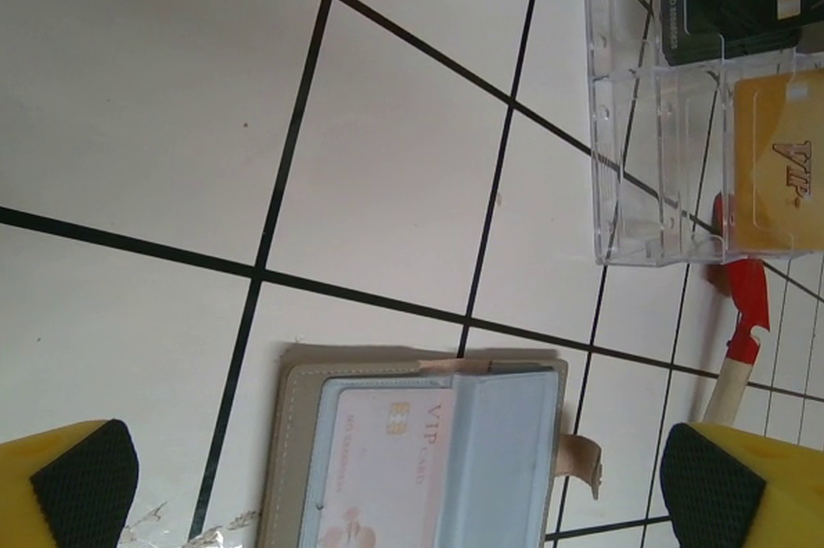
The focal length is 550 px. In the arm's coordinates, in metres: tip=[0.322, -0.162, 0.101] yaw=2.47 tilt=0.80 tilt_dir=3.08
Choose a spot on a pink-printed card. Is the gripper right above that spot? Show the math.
Pink-printed card: pixel (391, 437)
Where the gripper would land: (200, 352)
Offset right in the picture ≈ 0.066 m
Offset up in the picture ≈ -0.040 m
Picture right, in the arm's axes = (cos(yaw), sin(yaw)) = (cos(2.47), sin(2.47)) = (-0.783, 0.622)
Picture up, in the arm's axes = (-sin(yaw), cos(yaw)) = (-0.622, -0.783)
Move = offset right * picture right + offset up * picture up = 0.066 * (-0.783, 0.622) + (-0.040) * (-0.622, -0.783) = (-0.027, 0.072) m
New position = tip + move = (0.322, -0.162) + (-0.027, 0.072) = (0.295, -0.090) m
Length of the move = sqrt((-0.027)^2 + 0.072^2) = 0.077 m
Lined up (within 0.02 m)? 0.077 >= 0.02, so no
